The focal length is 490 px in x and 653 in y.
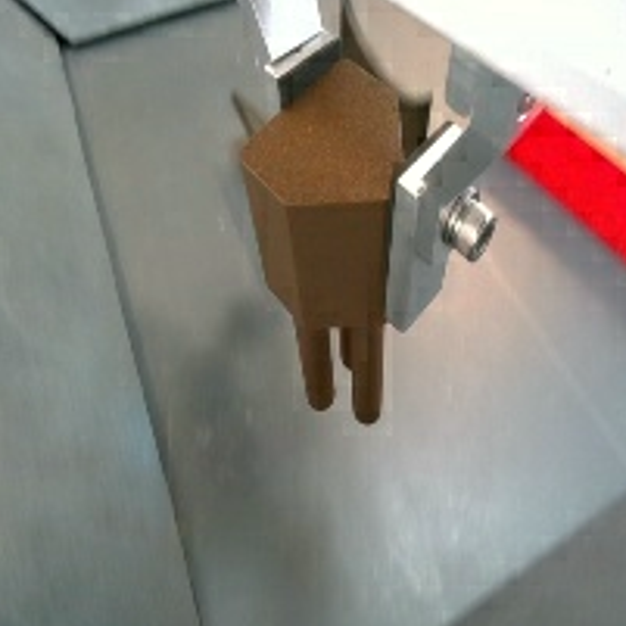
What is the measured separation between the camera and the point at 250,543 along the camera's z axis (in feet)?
0.871

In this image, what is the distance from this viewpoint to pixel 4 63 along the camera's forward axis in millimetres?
408

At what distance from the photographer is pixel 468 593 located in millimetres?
249

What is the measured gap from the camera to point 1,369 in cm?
24.5

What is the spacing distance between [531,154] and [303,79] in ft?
1.043

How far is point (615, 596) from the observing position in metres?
0.207

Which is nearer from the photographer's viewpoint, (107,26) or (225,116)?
(225,116)

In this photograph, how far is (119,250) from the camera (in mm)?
369

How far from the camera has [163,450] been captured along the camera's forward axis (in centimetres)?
29.3

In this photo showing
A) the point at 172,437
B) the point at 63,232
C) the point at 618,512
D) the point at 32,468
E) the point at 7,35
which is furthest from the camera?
the point at 7,35

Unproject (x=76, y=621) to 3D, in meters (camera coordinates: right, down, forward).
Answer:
(-0.098, 0.096, 0.201)

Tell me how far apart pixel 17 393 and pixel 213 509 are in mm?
109

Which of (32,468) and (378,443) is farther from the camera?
(378,443)

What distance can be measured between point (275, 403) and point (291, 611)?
9.4cm

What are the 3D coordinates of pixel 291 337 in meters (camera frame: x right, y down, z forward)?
(-0.014, 0.013, 0.329)

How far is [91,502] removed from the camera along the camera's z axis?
0.771 feet

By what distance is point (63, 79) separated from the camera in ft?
1.496

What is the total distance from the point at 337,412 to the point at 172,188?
20.2 centimetres

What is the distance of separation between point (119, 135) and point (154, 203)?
79 millimetres

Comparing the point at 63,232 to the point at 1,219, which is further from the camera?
the point at 63,232

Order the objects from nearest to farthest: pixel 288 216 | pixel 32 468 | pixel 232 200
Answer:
pixel 288 216 < pixel 32 468 < pixel 232 200

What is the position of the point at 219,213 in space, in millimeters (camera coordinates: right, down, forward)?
(-72, -58, 384)

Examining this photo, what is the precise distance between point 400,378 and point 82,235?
0.758 ft
